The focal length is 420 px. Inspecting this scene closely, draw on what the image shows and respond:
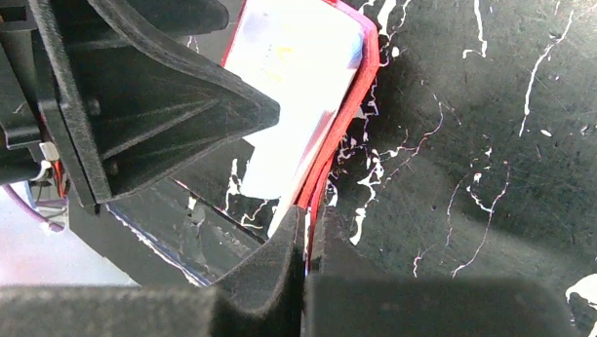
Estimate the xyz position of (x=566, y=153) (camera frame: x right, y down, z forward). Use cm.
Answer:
(11.4, -0.6, 17.0)

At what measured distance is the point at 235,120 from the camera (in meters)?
0.18

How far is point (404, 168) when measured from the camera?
21.7 centimetres

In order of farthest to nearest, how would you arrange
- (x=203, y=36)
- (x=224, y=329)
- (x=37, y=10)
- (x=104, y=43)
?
(x=203, y=36) → (x=104, y=43) → (x=37, y=10) → (x=224, y=329)

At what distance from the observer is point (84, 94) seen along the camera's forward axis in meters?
0.14

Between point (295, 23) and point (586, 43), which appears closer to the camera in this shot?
point (586, 43)

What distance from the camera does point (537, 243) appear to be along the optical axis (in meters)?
0.18

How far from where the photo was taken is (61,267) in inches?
19.70

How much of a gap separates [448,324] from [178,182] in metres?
0.32

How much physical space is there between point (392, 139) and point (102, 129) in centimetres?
13.4

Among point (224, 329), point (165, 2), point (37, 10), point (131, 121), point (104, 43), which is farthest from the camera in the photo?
point (165, 2)

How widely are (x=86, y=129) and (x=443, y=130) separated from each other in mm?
150

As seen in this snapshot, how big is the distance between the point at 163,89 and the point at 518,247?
16.8 cm

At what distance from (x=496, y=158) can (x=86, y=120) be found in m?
0.17

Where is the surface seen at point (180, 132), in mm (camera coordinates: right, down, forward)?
(-46, -14, 172)

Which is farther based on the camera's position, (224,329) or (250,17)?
(250,17)

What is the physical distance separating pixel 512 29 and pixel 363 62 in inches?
2.64

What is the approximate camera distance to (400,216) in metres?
0.23

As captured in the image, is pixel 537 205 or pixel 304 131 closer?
pixel 537 205

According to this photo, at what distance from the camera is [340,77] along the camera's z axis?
0.669ft

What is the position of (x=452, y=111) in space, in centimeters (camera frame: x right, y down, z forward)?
(7.3, -2.7, 19.6)

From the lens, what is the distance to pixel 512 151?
183 mm

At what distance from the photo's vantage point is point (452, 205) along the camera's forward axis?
0.21 meters
